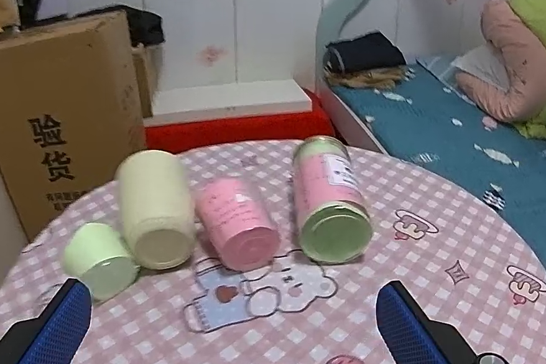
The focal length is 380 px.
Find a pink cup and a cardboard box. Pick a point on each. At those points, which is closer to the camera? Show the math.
Pink cup: pixel (241, 231), depth ≈ 32.1 cm
Cardboard box: pixel (145, 57), depth ≈ 135.6 cm
Depths: 32.1 < 135.6
Closer: pink cup
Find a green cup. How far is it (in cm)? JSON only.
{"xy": [96, 256], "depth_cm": 30.3}
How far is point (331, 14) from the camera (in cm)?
159.0
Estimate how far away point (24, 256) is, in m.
0.38
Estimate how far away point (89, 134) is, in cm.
105.1
